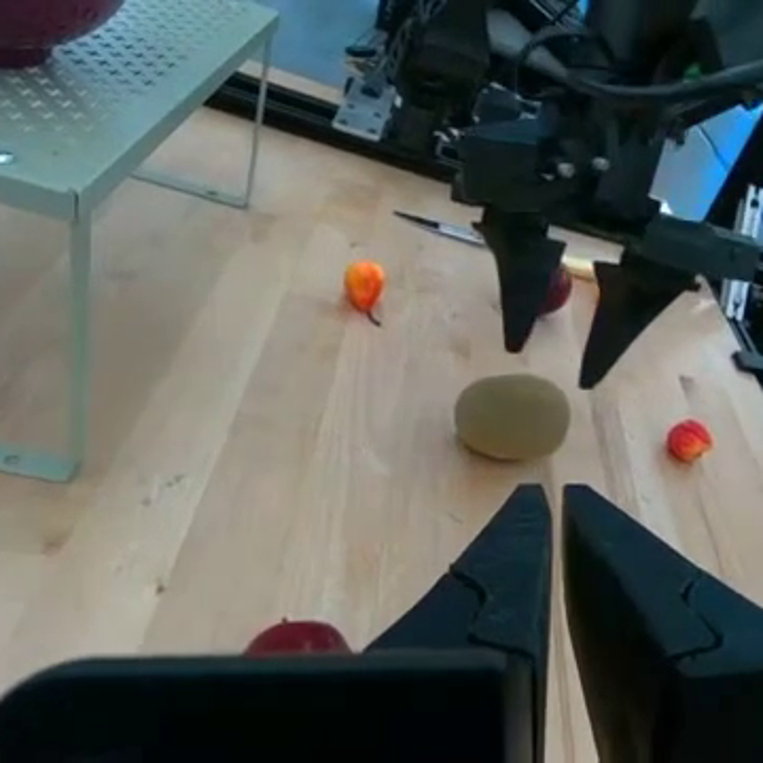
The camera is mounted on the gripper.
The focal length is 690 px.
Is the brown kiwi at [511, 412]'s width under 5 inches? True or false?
true

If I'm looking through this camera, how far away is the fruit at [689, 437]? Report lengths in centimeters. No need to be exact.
Around 50 centimeters.

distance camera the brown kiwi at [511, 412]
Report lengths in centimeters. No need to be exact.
Depth: 42 centimeters.

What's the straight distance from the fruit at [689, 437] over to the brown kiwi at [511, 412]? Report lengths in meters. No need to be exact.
Approximately 0.15 meters.

